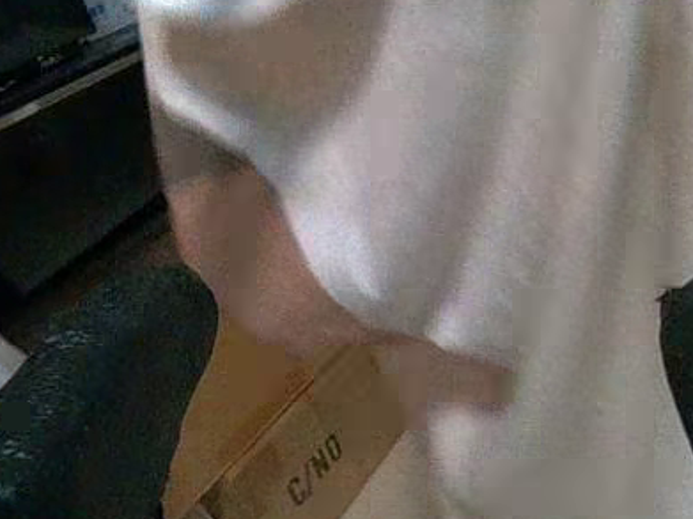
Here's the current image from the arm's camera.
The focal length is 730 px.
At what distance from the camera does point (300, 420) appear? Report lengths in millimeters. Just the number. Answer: 885
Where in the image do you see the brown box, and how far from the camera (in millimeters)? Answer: (291, 475), 881 mm
